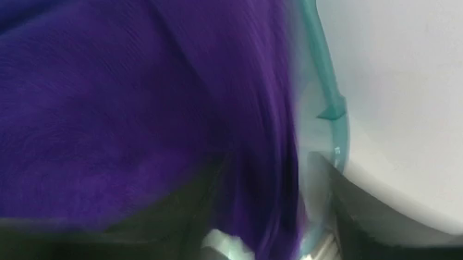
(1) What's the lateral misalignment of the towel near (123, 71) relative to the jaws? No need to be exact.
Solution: 8cm to the left
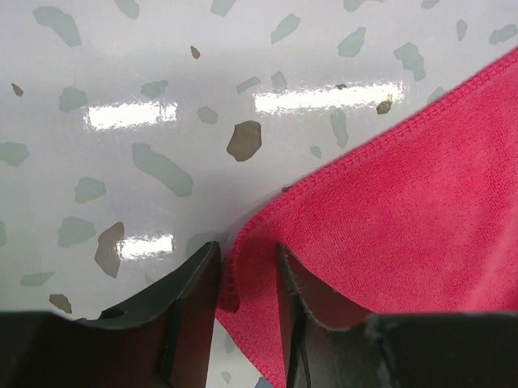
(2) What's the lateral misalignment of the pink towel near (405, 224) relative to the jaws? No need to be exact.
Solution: 8cm to the right
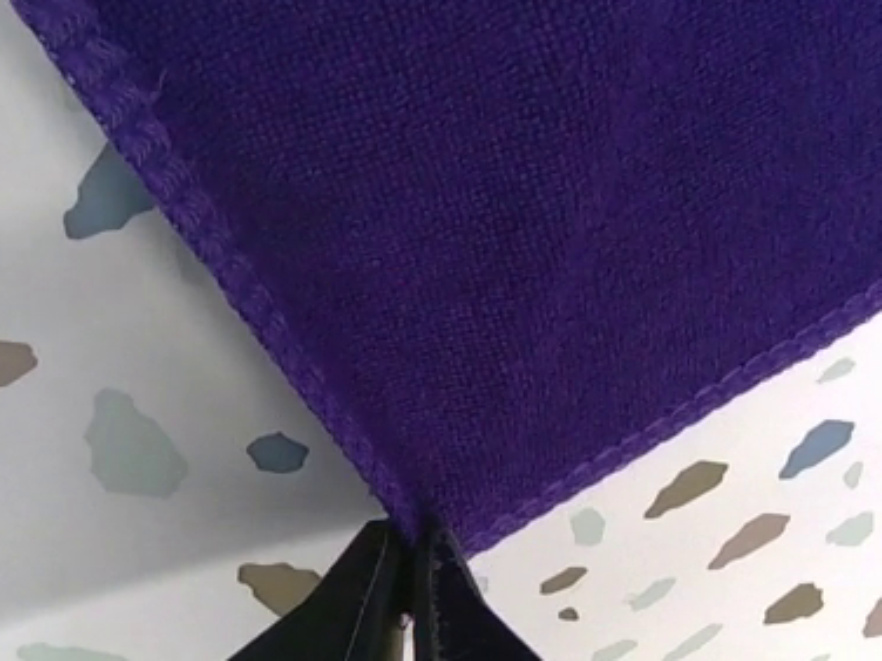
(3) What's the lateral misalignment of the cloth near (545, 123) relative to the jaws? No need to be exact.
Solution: 2cm to the right
